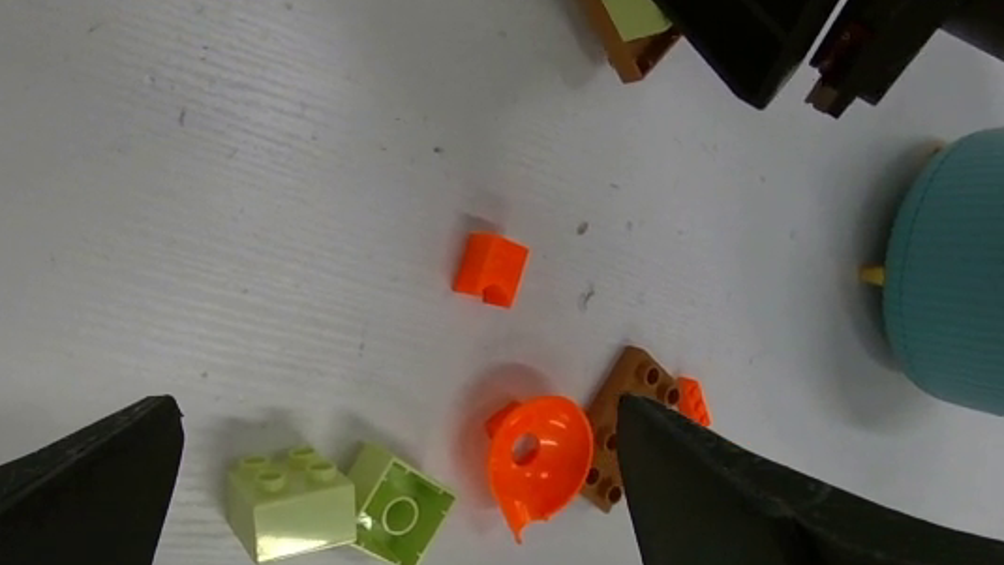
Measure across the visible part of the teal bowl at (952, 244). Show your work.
Actual span ≈ 12.3 cm
Edge pixels: (950, 147), (950, 400)
Span in pixels = 400 − 147 = 253 px
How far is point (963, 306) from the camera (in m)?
0.327
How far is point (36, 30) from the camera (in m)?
0.190
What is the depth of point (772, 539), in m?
0.084
